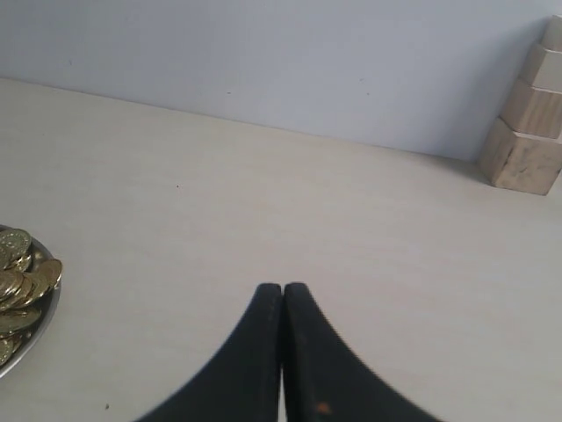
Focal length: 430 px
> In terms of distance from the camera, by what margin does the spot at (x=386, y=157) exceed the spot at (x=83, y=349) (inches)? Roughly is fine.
Roughly 13 in.
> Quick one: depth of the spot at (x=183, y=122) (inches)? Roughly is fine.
Roughly 25 in.
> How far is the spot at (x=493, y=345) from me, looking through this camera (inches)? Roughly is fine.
Roughly 14 in.
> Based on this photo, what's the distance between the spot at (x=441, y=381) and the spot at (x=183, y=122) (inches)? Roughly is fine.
Roughly 19 in.
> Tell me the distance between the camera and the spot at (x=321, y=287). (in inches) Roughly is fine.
Roughly 15 in.
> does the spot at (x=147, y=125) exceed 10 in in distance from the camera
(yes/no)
Yes.
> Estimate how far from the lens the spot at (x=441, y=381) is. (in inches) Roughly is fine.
Roughly 13 in.
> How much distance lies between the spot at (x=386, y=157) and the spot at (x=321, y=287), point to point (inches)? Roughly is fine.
Roughly 12 in.
